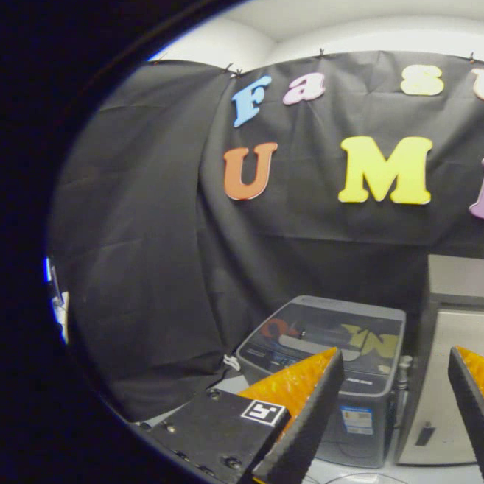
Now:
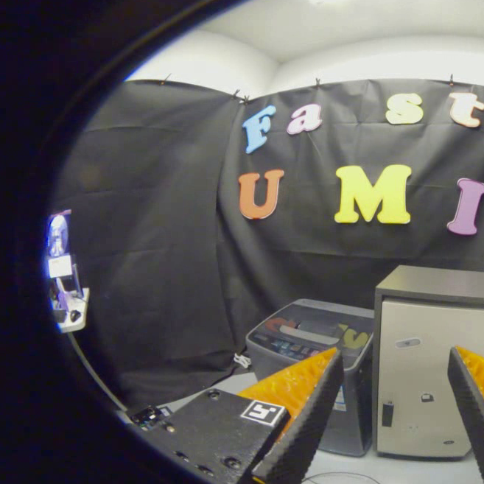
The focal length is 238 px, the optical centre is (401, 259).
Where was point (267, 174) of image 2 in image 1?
[257, 149]
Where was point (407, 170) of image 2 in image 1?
[426, 143]
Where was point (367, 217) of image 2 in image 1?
[378, 196]
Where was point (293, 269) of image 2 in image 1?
[287, 258]
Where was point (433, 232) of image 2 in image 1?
[454, 215]
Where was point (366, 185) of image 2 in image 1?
[378, 159]
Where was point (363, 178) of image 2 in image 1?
[374, 151]
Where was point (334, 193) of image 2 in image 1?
[338, 168]
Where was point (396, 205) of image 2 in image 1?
[414, 182]
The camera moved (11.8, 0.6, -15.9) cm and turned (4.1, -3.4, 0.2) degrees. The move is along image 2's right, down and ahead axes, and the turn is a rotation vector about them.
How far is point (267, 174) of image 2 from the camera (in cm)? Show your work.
Same point in image 1: (257, 149)
Lens distortion: too large to triangulate
Depth ≈ 109.0 cm
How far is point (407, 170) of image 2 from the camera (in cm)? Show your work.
Same point in image 1: (426, 143)
Lens distortion: too large to triangulate
Depth ≈ 100.0 cm
